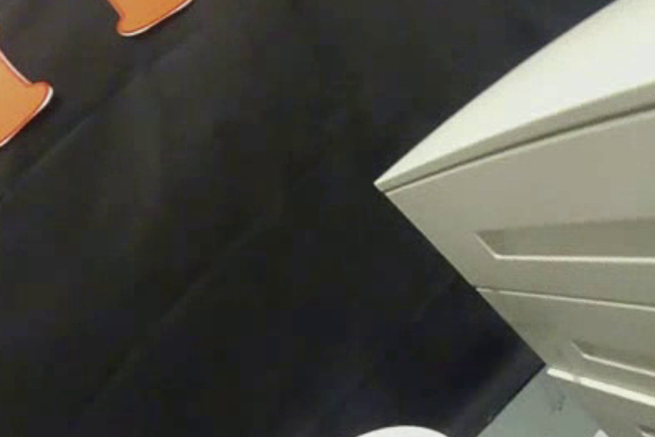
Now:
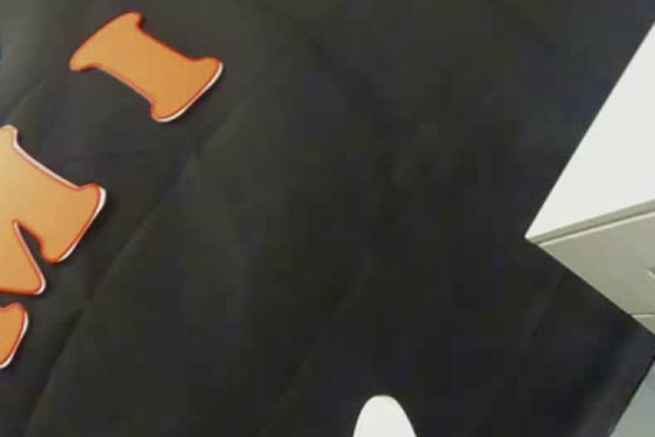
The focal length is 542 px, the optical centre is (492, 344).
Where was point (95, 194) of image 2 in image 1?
[43, 92]
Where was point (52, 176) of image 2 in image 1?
[12, 70]
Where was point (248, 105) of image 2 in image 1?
[208, 32]
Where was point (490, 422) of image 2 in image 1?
[363, 385]
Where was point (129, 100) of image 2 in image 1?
[103, 11]
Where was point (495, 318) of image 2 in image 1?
[391, 281]
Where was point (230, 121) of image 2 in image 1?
[186, 45]
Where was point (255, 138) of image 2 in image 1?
[204, 64]
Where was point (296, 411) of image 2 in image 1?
[172, 333]
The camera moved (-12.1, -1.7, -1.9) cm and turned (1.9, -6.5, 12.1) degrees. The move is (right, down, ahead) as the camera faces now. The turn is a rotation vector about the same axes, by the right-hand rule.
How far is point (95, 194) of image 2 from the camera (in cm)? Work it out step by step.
Same point in image 1: (43, 92)
Lens distortion: too large to triangulate
Estimated depth ≈ 80.1 cm
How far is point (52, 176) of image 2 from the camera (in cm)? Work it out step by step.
Same point in image 1: (12, 70)
Lens distortion: too large to triangulate
Estimated depth ≈ 74.9 cm
